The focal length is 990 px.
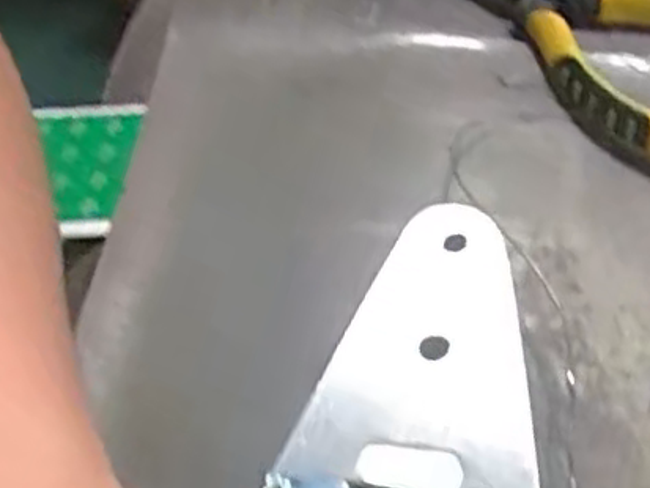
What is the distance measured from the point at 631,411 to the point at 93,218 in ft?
0.630

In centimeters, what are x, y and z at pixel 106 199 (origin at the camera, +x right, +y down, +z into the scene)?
(-7.3, -1.5, 36.7)

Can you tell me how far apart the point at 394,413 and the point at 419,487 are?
0.021 meters

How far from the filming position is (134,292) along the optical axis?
0.349 meters

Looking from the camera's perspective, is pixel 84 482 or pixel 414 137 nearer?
pixel 84 482

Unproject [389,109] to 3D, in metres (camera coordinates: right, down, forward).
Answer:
(0.025, -0.050, 0.375)

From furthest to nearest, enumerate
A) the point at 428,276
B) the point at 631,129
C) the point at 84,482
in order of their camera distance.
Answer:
the point at 631,129 > the point at 428,276 > the point at 84,482

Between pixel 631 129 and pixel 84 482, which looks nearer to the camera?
pixel 84 482

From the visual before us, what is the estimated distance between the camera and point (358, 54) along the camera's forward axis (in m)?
0.392

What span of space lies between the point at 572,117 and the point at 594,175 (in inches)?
1.23

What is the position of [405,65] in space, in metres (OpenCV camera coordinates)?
(0.032, -0.068, 0.385)

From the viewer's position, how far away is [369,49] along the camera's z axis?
39.3cm

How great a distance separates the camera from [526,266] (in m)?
0.325

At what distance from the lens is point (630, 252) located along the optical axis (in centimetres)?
33.6

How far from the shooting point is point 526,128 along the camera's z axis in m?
0.367

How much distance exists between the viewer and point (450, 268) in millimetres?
287

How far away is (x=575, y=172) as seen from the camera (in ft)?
1.185

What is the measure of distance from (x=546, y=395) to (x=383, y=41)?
0.165m

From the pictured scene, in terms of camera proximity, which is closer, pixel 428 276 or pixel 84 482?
pixel 84 482

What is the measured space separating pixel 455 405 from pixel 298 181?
130mm

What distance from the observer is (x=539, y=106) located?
379 mm

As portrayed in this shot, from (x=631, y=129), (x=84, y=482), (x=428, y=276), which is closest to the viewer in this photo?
(x=84, y=482)
